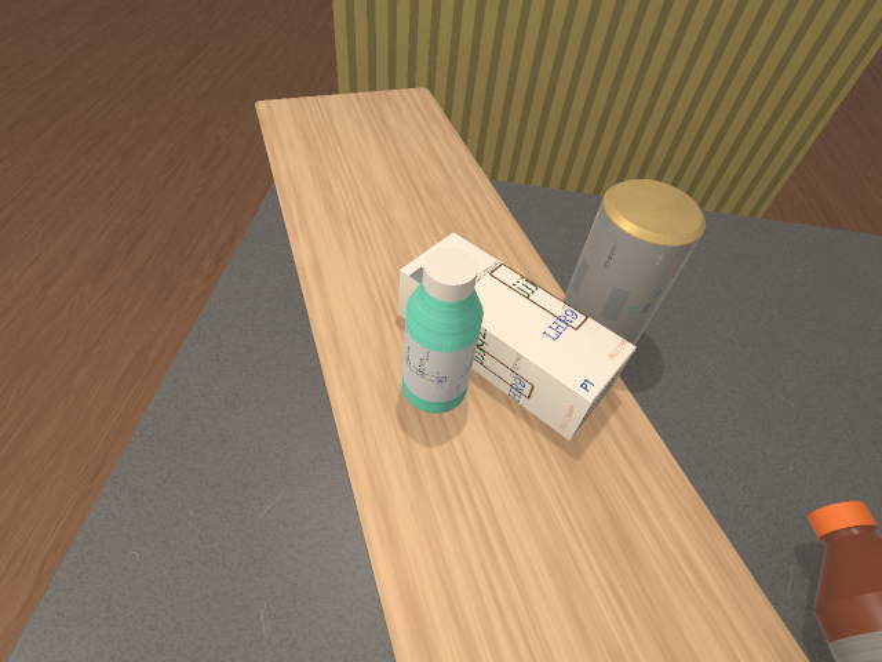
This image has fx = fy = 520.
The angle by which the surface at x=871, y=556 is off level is 44°.
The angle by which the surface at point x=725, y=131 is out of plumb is 0°.
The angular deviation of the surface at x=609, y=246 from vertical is 0°.
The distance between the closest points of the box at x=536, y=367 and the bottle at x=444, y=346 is 0.007 metres.
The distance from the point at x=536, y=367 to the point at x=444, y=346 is 0.069 metres.
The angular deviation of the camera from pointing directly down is 40°.
